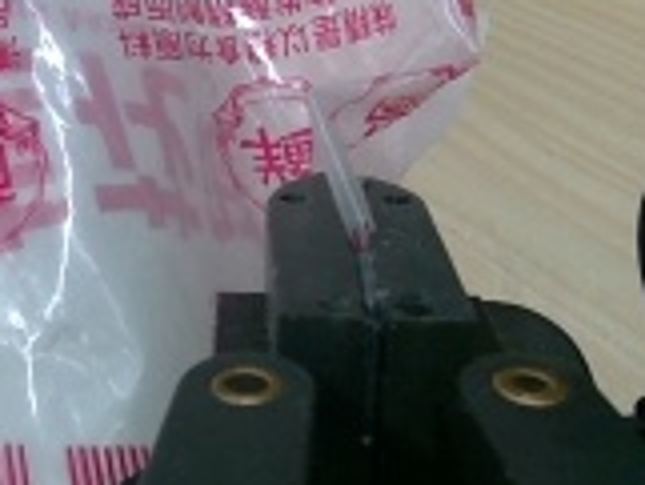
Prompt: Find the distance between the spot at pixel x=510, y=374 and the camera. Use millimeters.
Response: 76 millimeters

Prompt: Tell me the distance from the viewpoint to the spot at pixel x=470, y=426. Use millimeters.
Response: 70 millimeters

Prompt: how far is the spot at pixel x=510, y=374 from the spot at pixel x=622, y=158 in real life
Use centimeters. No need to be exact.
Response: 22 centimeters

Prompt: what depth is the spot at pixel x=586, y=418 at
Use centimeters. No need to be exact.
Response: 7 centimeters

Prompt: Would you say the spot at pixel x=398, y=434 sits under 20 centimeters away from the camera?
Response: Yes

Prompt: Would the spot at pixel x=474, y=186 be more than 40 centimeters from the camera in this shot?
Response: No

